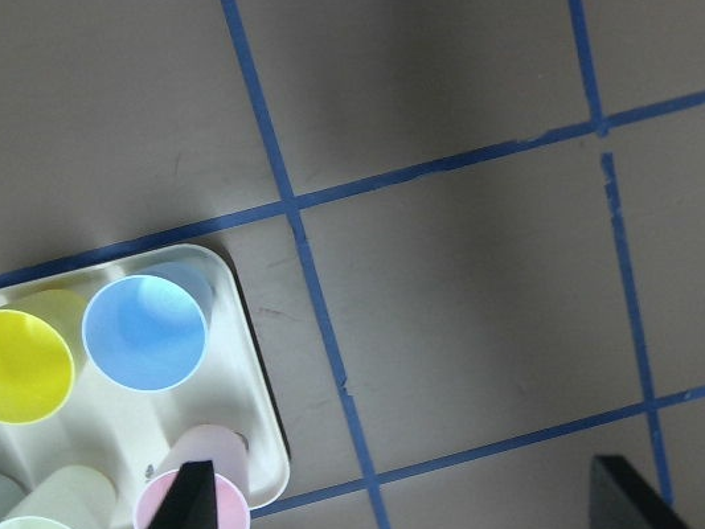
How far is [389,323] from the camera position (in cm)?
48.4

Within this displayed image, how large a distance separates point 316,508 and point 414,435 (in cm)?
10.2

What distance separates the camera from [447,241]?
472 mm

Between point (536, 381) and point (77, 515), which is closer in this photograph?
point (77, 515)

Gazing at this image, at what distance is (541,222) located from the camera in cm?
47.5

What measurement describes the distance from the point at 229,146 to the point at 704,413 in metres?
0.451

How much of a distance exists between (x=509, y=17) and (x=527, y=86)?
0.050 meters

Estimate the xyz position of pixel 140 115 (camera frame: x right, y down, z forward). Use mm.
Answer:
(-150, -106, 432)

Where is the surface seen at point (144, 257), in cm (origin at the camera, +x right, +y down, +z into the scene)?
(-15.3, -0.5, 45.1)

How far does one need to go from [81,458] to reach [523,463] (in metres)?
0.358

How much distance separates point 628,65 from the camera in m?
0.452

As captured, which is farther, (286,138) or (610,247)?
(610,247)

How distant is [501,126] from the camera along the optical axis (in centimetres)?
45.5

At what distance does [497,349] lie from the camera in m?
0.496

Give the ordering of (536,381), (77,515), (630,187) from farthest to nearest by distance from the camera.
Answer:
(536,381)
(630,187)
(77,515)

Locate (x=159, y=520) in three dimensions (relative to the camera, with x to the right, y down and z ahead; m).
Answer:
(-0.037, 0.049, 0.119)

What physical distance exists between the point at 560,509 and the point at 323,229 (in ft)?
1.051

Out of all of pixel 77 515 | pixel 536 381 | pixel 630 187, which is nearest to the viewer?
pixel 77 515

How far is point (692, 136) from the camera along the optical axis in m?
0.469

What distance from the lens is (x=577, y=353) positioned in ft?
1.650

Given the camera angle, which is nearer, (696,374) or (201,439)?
(201,439)

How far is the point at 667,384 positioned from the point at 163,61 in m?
0.473

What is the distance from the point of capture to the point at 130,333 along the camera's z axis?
0.430 m
